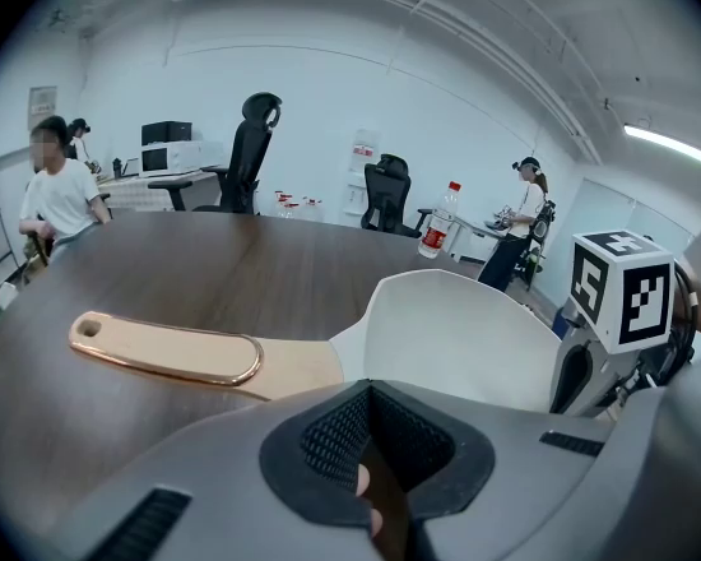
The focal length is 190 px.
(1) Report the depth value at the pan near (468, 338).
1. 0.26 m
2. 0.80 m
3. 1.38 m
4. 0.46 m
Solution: 1. 0.26 m
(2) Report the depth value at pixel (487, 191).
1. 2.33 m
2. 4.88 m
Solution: 1. 2.33 m
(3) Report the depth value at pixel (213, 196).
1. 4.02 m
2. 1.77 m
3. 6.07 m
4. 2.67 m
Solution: 2. 1.77 m
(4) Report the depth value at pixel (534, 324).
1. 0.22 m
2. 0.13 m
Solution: 1. 0.22 m
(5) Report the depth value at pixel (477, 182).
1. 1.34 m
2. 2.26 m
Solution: 2. 2.26 m
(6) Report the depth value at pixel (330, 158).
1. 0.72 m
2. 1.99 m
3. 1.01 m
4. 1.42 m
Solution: 2. 1.99 m
